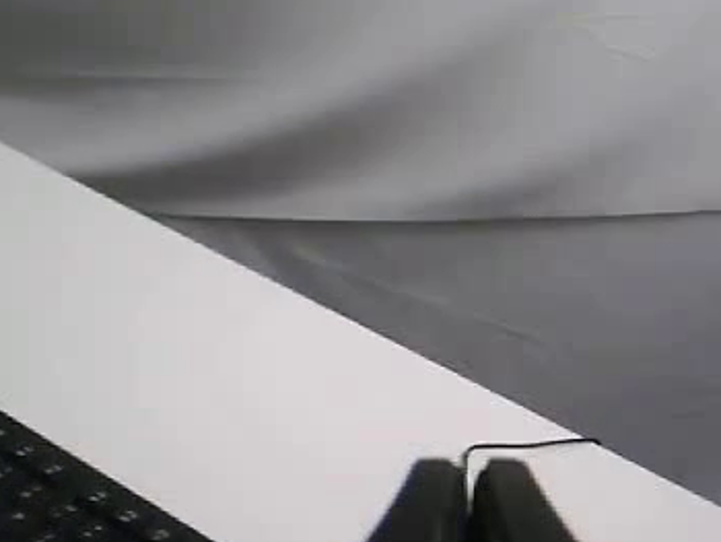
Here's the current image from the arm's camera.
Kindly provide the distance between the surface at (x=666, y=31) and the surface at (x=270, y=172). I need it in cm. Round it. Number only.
58
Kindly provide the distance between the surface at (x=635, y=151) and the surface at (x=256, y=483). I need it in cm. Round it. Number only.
81
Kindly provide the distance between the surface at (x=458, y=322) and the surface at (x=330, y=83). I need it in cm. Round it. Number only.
37
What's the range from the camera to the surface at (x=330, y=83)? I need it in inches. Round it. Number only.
54
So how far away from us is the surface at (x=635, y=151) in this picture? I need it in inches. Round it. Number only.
48
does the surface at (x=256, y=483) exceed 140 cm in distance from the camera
Nope.
